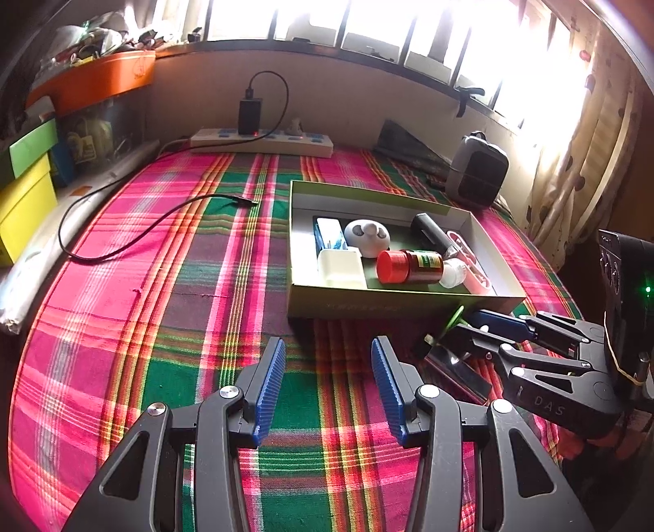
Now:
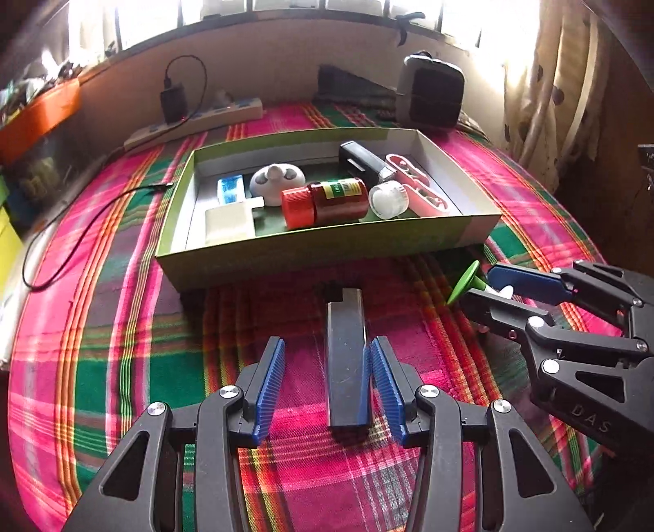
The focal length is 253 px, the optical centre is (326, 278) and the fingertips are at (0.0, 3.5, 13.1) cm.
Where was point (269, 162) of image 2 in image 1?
[353, 212]
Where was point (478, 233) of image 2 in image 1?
[507, 309]
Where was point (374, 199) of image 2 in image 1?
[443, 271]
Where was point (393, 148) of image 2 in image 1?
[449, 223]
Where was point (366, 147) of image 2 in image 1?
[435, 222]
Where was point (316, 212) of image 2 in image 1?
[408, 275]
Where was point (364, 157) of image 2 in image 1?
[436, 232]
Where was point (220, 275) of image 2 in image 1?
[336, 312]
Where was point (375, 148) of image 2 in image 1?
[438, 222]
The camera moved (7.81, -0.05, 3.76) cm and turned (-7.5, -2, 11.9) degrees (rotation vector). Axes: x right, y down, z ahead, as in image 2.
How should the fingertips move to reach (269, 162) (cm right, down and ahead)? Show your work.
In image 1: (353, 212)
Lens distortion: too large to triangulate
Depth by eye ≈ 23.3 cm
Right of the camera ≈ -5.8 cm
Down from the camera ≈ -11.8 cm
Offset = (right, down, depth) − fingertips = (-5.8, -11.8, 23.3) − (0.0, 3.5, 13.1) = (-5.8, -15.3, 10.2) cm
If I closed now, would that point be between the fingertips? no
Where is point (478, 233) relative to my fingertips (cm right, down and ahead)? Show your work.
In image 1: (507, 309)
Lens distortion: too large to triangulate
Depth by eye ≈ 17.2 cm
Right of the camera ≈ 12.0 cm
Down from the camera ≈ -3.5 cm
Offset = (right, down, depth) − fingertips = (12.0, -3.5, 17.2) − (0.0, 3.5, 13.1) = (12.0, -7.0, 4.1) cm
If I closed now, would that point be between the fingertips? no
